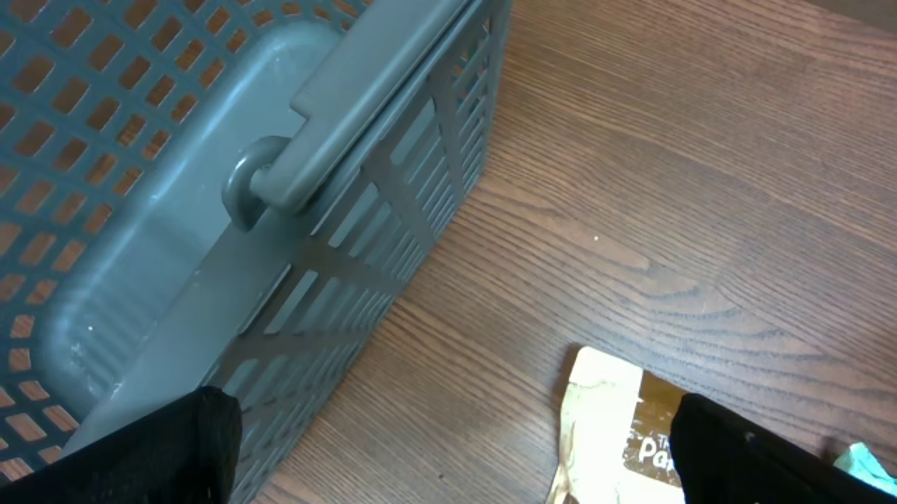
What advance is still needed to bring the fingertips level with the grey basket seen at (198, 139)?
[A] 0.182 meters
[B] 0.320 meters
B
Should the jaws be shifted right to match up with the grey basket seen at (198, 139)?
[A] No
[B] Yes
A
